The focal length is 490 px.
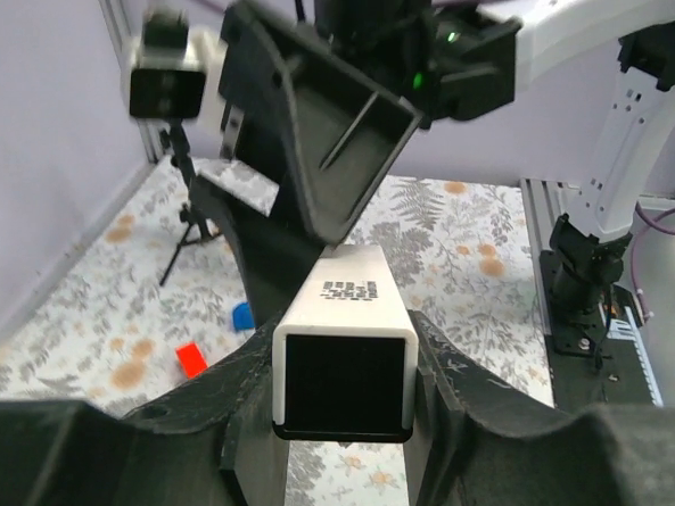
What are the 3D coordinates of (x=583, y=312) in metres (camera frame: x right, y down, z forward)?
(0.341, 0.082, 0.659)

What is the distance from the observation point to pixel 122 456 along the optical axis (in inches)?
1.70

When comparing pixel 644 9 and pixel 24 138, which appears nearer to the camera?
pixel 644 9

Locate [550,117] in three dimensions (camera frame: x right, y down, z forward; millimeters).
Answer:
(374, -237, 841)

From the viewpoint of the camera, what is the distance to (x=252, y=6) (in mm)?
224

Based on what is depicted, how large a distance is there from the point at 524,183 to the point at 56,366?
81.2cm

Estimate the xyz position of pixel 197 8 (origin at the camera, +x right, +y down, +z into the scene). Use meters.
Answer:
(-0.233, -0.409, 0.831)

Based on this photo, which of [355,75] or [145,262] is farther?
[145,262]

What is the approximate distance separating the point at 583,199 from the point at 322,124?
45.3 cm

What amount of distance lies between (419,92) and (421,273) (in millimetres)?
444

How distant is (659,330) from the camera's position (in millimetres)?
646

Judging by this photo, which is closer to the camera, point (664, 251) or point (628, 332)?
point (628, 332)

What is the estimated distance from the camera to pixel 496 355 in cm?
62.6

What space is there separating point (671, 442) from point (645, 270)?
84.0 cm

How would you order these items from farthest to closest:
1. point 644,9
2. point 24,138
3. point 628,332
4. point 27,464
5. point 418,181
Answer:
1. point 418,181
2. point 24,138
3. point 628,332
4. point 644,9
5. point 27,464

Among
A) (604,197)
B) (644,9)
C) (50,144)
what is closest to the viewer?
(644,9)

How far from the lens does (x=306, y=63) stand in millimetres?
225

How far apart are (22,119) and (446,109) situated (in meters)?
0.635

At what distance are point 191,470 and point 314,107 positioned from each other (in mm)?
194

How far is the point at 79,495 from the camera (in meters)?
0.037

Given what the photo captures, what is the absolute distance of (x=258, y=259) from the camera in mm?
280

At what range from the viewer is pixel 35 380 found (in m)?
0.618

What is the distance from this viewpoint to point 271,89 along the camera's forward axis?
0.718 feet
